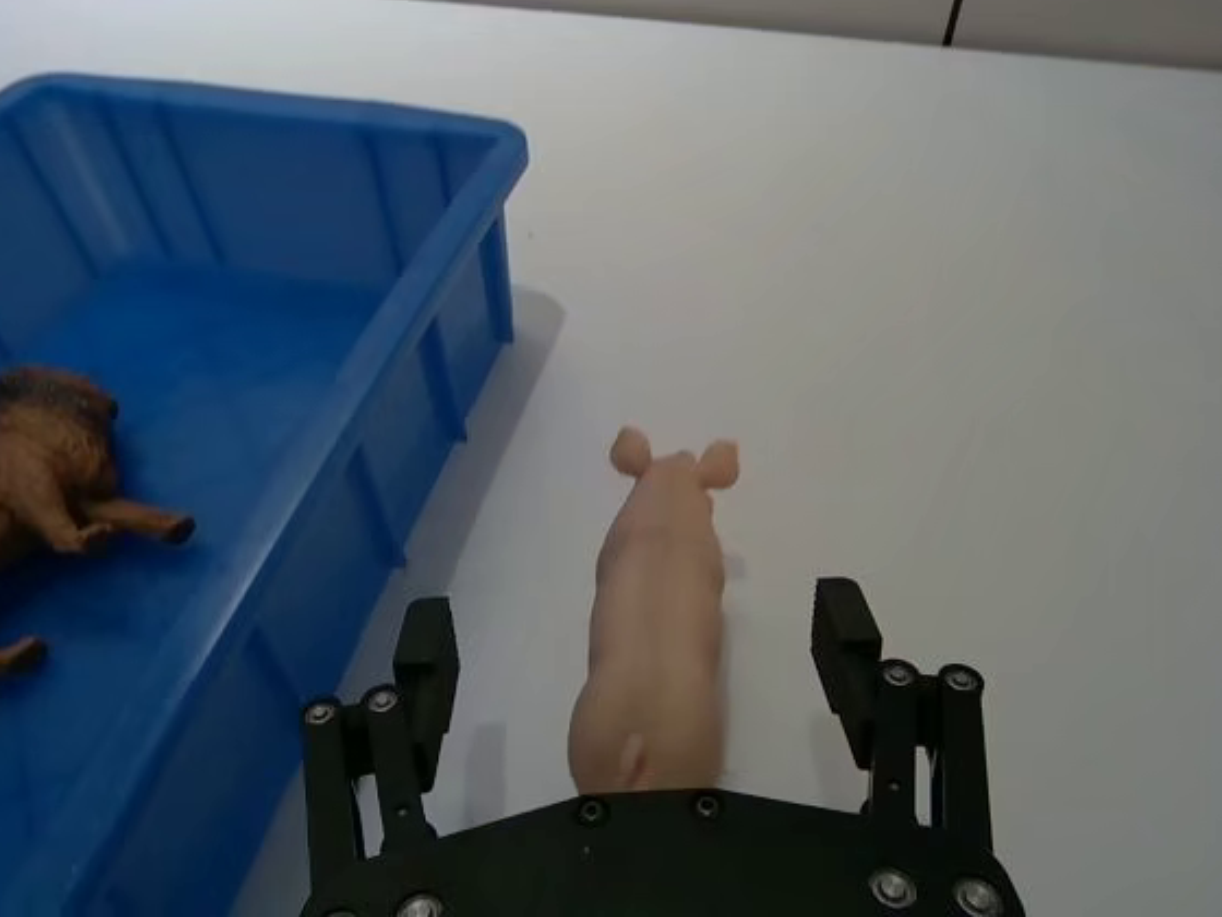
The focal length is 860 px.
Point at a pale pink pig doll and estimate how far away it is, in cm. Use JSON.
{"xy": [657, 610], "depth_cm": 17.2}
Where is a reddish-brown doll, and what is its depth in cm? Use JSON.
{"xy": [14, 492], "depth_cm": 20.7}
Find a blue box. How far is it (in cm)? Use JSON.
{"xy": [243, 101], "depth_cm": 27.4}
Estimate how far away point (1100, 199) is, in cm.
36.4
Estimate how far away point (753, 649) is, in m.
0.22
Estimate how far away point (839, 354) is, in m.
0.30
